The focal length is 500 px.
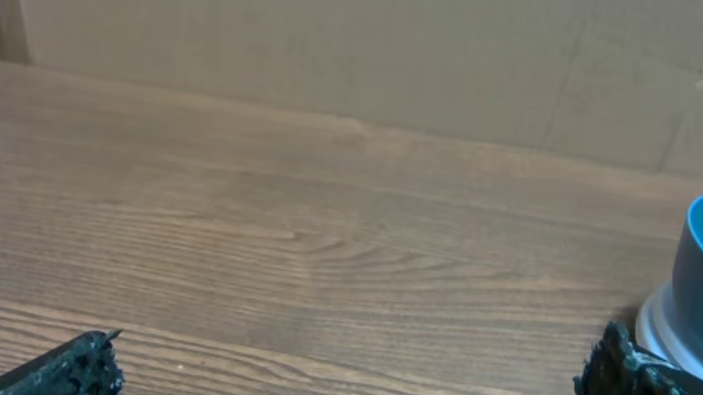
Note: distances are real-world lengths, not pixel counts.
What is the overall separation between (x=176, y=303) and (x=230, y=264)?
0.050 meters

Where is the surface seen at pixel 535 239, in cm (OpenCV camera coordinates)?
(16.2, 3.7, 43.3)

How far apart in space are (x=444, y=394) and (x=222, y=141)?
350 millimetres

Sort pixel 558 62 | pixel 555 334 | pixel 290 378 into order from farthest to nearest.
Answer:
pixel 558 62 → pixel 555 334 → pixel 290 378

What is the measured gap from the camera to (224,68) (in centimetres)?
61.1

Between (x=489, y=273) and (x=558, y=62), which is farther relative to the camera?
(x=558, y=62)

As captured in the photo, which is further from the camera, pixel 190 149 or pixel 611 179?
pixel 611 179

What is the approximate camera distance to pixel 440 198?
0.475m

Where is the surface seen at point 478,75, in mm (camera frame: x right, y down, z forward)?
(148, -142, 572)

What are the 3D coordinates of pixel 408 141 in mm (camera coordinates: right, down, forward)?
(66, -65, 577)

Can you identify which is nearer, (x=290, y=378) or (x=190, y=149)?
(x=290, y=378)

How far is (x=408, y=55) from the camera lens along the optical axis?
1.874 ft

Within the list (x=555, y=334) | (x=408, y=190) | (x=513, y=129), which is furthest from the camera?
(x=513, y=129)

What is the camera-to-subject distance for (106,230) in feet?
1.250

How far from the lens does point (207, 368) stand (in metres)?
0.286

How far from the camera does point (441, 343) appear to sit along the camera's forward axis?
31.9 centimetres

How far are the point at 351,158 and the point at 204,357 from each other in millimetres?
284

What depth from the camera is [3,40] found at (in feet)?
2.084

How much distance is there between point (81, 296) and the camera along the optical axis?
1.060 feet

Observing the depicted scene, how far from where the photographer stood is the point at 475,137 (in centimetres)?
61.2

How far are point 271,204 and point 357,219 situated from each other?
0.076 m

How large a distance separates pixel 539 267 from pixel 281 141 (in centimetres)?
29.3

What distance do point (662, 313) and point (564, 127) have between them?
0.323 meters
